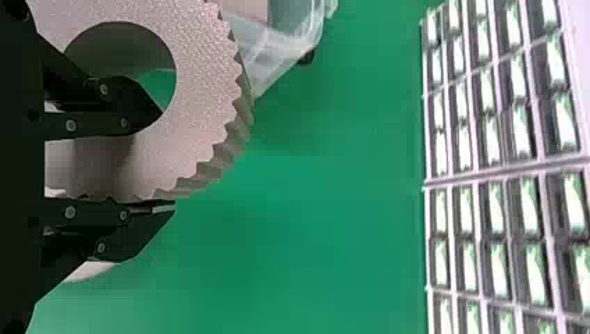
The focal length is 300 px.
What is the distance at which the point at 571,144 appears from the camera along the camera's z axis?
0.339 m

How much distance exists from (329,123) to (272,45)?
201mm

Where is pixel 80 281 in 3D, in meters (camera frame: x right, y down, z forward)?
(-0.205, 0.106, 0.282)

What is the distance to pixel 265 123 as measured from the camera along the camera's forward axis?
40.1 centimetres

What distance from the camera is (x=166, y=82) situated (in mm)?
349

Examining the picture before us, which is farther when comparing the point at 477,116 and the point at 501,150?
the point at 477,116

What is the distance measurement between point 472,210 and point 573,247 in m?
0.119

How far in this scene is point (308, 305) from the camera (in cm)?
38.5

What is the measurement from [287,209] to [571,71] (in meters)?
0.381

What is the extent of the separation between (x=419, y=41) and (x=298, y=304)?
0.526 m

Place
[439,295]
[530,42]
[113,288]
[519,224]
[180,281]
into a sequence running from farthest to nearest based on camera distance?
1. [439,295]
2. [530,42]
3. [519,224]
4. [180,281]
5. [113,288]

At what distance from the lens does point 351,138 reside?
46.4 cm

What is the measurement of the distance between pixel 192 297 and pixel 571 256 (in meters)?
0.411

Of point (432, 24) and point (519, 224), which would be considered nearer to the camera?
point (519, 224)

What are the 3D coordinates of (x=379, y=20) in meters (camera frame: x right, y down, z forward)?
(0.151, -0.273, 0.544)

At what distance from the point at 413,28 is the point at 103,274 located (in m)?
0.635

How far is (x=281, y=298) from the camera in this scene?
37.1 centimetres

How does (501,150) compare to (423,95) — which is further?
(423,95)

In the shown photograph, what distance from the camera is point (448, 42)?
0.518 m

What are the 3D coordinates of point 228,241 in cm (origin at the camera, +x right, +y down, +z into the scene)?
(-7.9, 8.4, 35.3)

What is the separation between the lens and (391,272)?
45.5cm

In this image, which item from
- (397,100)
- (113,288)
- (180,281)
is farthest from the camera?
(397,100)

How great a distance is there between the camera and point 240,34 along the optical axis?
25.6 centimetres
